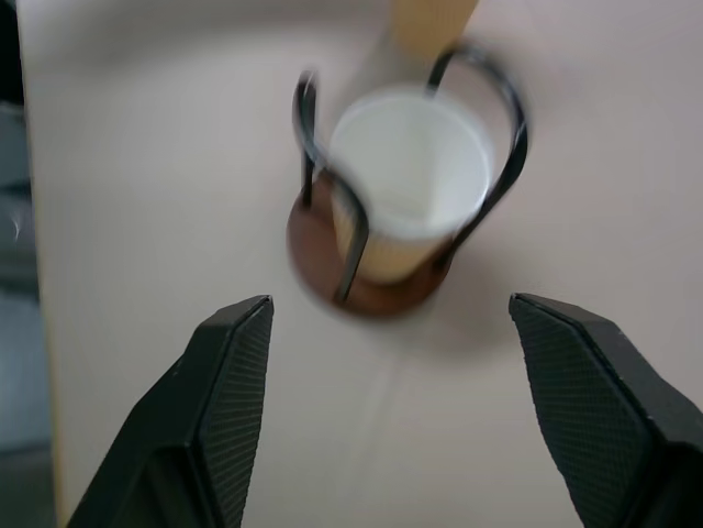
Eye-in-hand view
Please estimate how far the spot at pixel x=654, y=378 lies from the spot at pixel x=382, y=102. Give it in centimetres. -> 17.3 centimetres
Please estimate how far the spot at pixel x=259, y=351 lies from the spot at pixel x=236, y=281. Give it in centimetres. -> 17.2 centimetres
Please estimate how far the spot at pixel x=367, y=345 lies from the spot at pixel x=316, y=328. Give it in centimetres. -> 3.1 centimetres
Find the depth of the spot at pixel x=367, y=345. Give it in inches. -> 10.0 inches
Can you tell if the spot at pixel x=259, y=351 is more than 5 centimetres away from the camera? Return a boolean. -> true
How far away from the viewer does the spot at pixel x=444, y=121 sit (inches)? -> 8.2 inches
